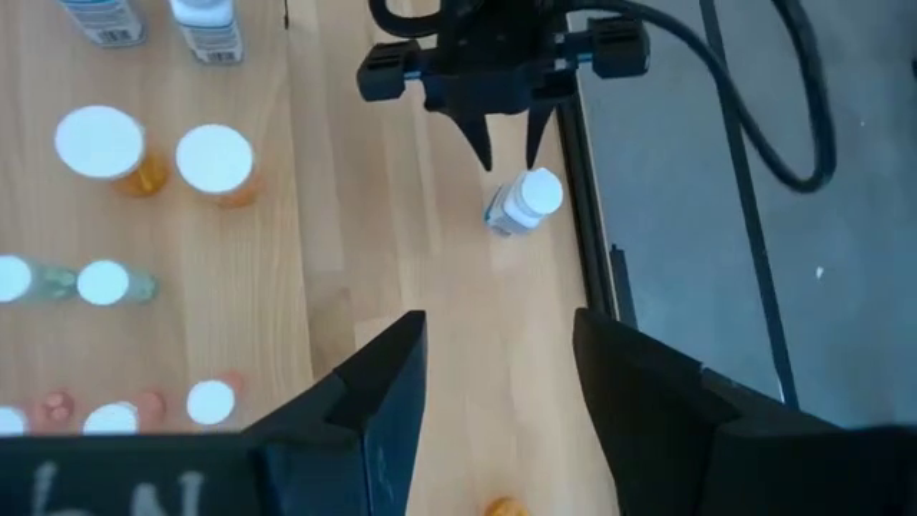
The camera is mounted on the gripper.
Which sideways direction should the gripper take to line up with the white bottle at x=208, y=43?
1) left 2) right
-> 1) left
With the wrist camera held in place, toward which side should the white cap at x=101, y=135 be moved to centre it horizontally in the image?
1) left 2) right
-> 2) right
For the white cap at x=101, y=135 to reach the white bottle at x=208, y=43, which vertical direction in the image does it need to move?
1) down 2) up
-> 2) up
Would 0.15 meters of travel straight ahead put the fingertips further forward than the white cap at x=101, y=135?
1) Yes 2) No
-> 2) No
